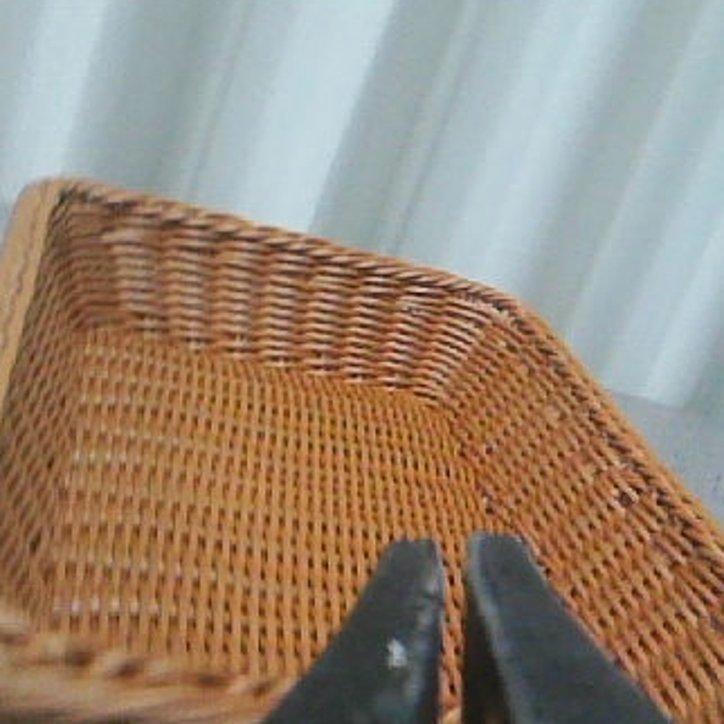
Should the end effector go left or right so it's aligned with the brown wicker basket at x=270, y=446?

left

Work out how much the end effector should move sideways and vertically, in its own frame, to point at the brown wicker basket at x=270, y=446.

0.065 m left and 0.111 m down

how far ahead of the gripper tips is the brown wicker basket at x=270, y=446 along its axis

around 0.291 m

